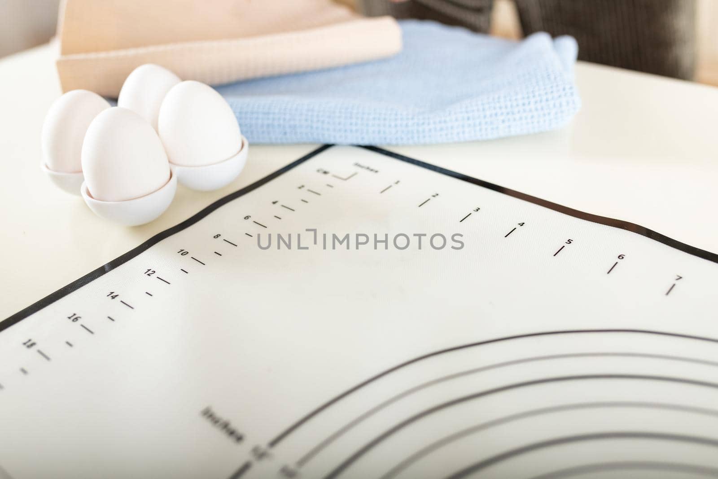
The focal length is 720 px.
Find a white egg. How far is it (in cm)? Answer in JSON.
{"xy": [123, 156], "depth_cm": 34.1}
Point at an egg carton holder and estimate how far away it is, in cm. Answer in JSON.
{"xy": [135, 204], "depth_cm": 35.1}
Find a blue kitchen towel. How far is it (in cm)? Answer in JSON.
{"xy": [418, 92], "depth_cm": 48.2}
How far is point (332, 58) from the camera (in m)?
0.506
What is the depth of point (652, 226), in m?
0.371
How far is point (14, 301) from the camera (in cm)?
33.7
